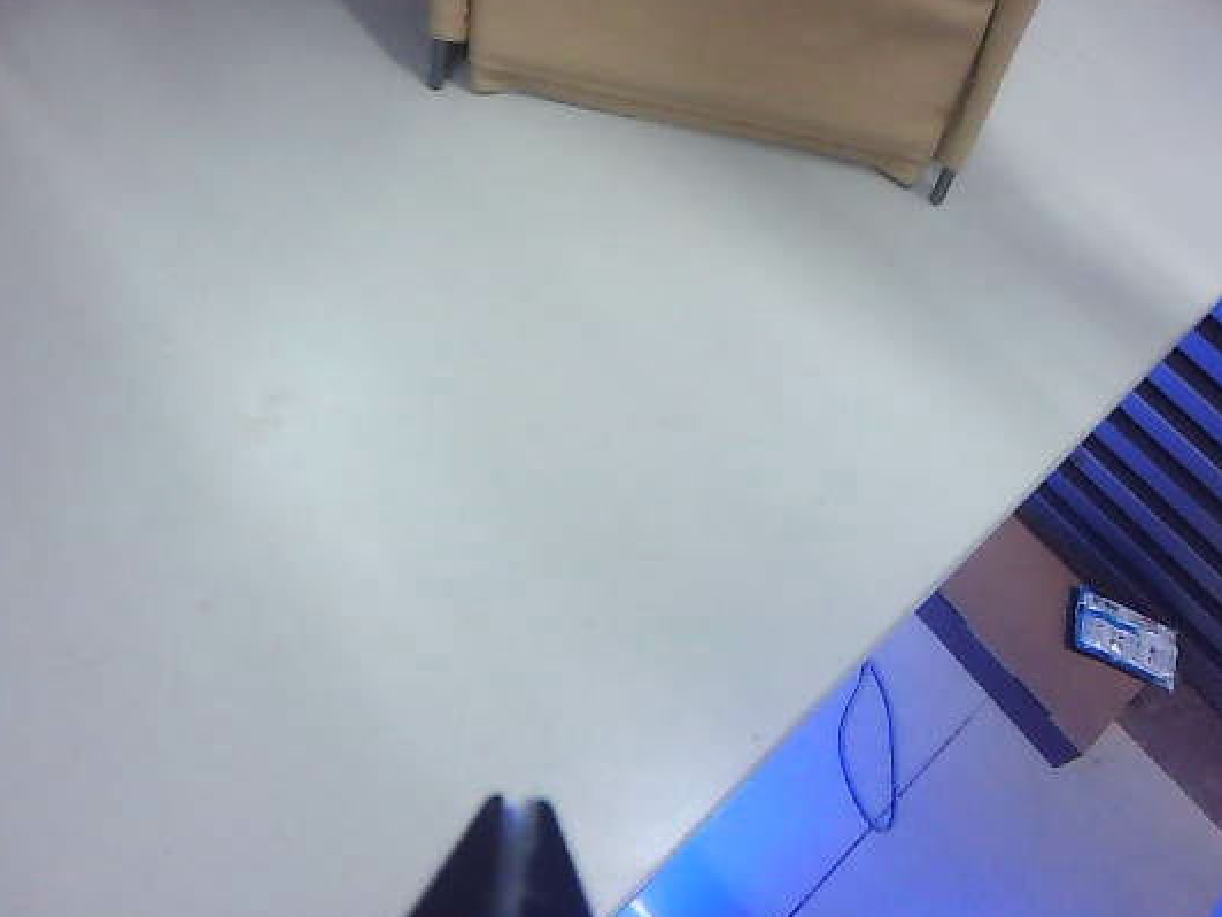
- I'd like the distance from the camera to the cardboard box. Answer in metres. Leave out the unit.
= 1.25
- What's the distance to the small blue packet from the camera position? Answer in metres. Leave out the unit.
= 1.24
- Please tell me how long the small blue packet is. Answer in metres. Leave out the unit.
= 0.14
